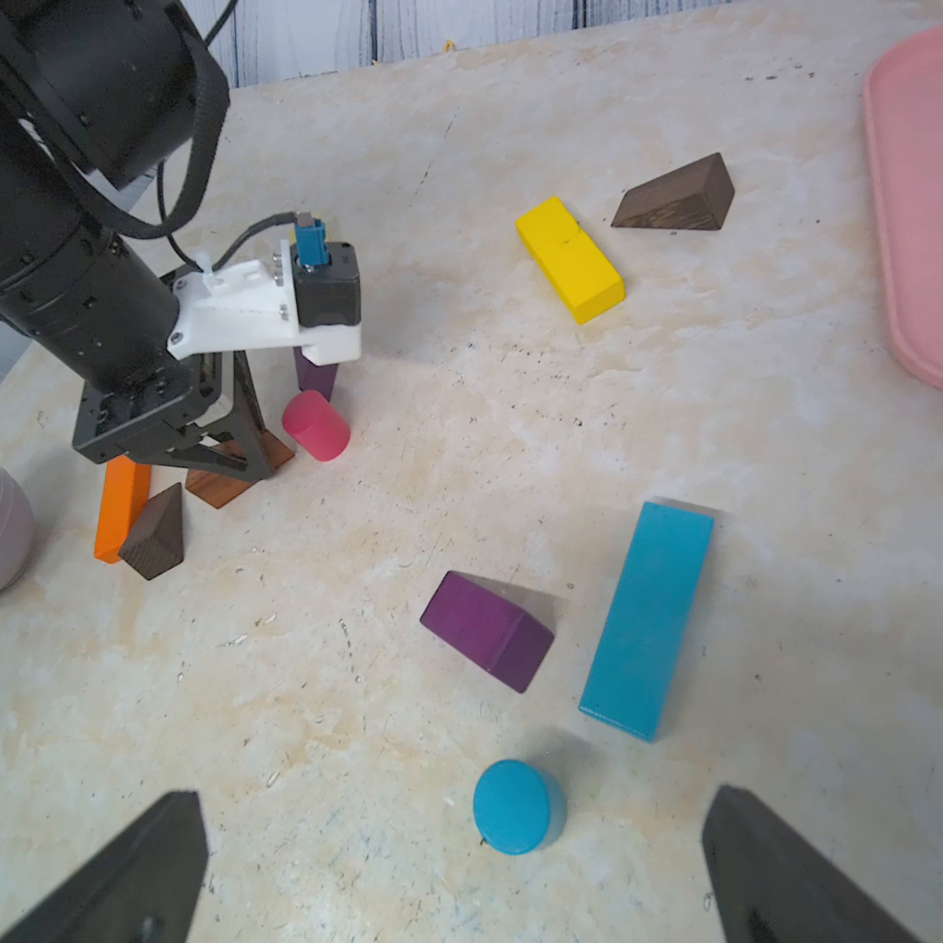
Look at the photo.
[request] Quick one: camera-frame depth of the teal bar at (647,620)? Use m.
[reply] Roughly 0.215 m.
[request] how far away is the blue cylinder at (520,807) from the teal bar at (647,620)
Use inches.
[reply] About 3.3 in apart.
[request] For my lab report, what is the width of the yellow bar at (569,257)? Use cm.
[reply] My estimate is 3.3 cm.
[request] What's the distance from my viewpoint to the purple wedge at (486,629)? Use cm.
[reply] About 23.2 cm.
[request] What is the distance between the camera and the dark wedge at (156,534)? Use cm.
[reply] Roughly 33.2 cm.
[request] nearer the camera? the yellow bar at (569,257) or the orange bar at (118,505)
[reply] It looks like the yellow bar is nearer.
